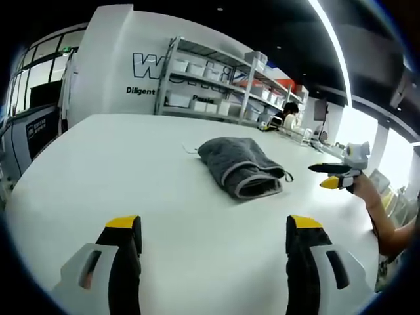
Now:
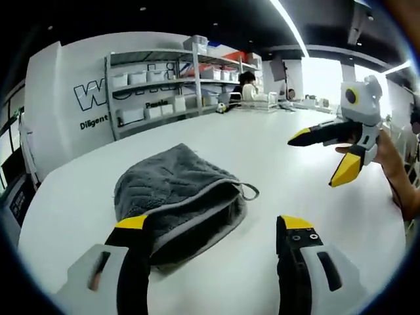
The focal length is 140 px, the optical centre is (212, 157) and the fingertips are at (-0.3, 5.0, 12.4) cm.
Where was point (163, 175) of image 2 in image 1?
[249, 150]
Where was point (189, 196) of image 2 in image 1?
[263, 167]
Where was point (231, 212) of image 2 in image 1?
[276, 184]
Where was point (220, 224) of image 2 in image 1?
[270, 187]
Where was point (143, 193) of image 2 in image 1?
[240, 154]
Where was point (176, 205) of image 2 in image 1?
[259, 164]
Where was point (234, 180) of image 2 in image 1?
[283, 169]
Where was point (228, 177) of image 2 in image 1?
[280, 165]
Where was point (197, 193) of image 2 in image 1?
[266, 167]
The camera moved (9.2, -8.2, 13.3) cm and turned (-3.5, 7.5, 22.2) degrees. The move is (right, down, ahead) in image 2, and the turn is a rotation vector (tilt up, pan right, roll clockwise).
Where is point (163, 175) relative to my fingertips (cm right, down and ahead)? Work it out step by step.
Same point in image 1: (249, 150)
Lens distortion: small
With the camera's turn undone = (249, 150) rotated by (3.5, -7.5, -22.2) degrees = (224, 132)
Shift in x = 224 − 163 = 61 px
Pixels from centre = 224 − 212 = 12 px
Depth = (focal length × move right − pixels from centre × move ahead) / shift = (140 × 9.2 − 12 × 13.3) / 61 = (1288 − 159.6) / 61 = 1128.4 / 61 = 18.5 cm
Right of the camera ≈ -6.9 cm
Down from the camera ≈ 2.6 cm
Offset = (right, down, depth) − fingertips = (-6.9, 2.6, 18.5) − (-0.3, 5.0, 12.4) = (-6.6, -2.4, 6.1) cm
Would closing now pinch that exact spot? no
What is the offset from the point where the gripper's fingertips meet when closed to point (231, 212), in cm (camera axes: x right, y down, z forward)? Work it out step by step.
Same point in image 1: (276, 184)
Lens distortion: small
With the camera's turn undone = (276, 184) rotated by (3.5, -7.5, -22.2) degrees = (259, 153)
Shift in y = 153 − 212 = -59 px
Pixels from centre = 153 − 157 = -4 px
Depth = (focal length × move down − pixels from centre × move ahead) / shift = (140 × (-8.2) − (-4) × 13.3) / (-59) = (-1148 − (-53.2)) / (-59) = -1094.8 / (-59) = 18.6 cm
Right of the camera ≈ 2.7 cm
Down from the camera ≈ 7.8 cm
Offset = (right, down, depth) − fingertips = (2.7, 7.8, 18.6) − (-0.3, 5.0, 12.4) = (3.0, 2.8, 6.2) cm
Would closing now pinch that exact spot? no
